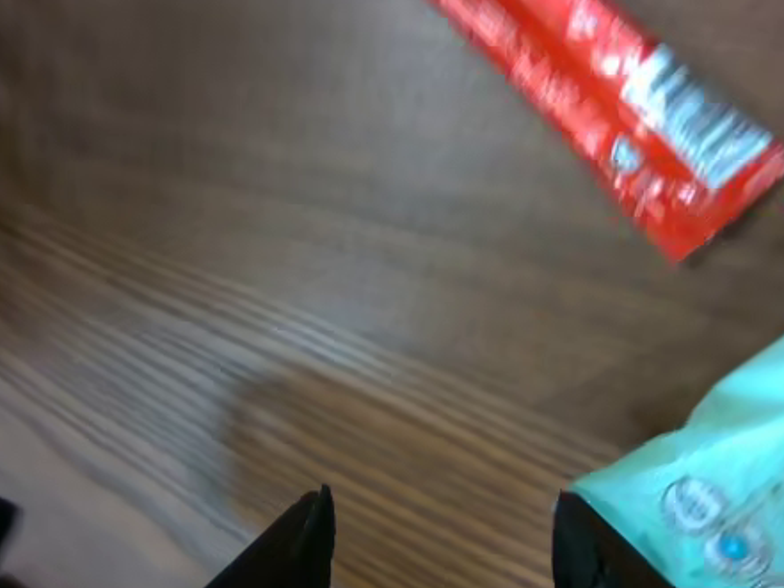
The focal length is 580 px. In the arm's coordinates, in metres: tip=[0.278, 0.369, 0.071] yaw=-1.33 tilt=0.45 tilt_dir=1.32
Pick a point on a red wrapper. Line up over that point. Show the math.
Red wrapper: pixel (687, 160)
Going straight down, the gripper lands at: (555, 371)
Offset right in the picture ≈ 0.031 m
Offset up in the picture ≈ 0.059 m
Picture right, in the arm's axes = (cos(yaw), sin(yaw)) = (cos(-1.33), sin(-1.33)) = (0.238, -0.971)
Picture up, in the arm's axes = (-sin(yaw), cos(yaw)) = (0.971, 0.238)
Move = offset right × picture right + offset up × picture up = 0.031 × (0.238, -0.971) + 0.059 × (0.971, 0.238) = (0.065, -0.016) m
Goal = tip + move = (0.278, 0.369) + (0.065, -0.016) = (0.343, 0.353) m
Length of the move = √(0.065² + (-0.016)²) = 0.067 m
Lined up to begin with (within 0.02 m)? 0.067 ≥ 0.02, so no
